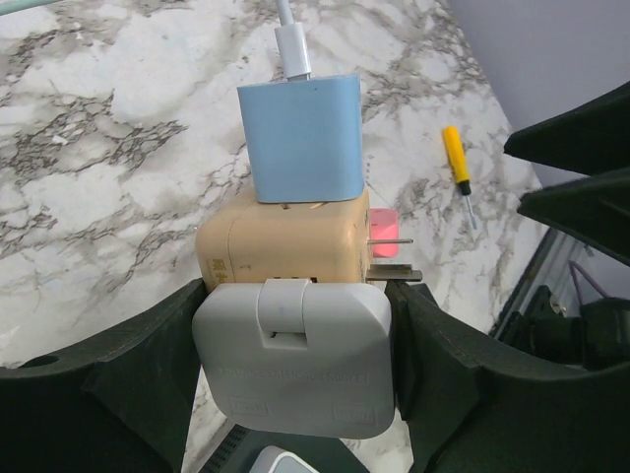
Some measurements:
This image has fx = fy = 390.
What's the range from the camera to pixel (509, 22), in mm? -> 624 mm
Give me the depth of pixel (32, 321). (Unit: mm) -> 231 mm
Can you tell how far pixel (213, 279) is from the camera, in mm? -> 132 mm
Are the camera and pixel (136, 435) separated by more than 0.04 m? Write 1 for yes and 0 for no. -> 1
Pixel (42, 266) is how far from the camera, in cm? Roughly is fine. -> 24 cm
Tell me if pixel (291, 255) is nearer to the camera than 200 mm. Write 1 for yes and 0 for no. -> 1
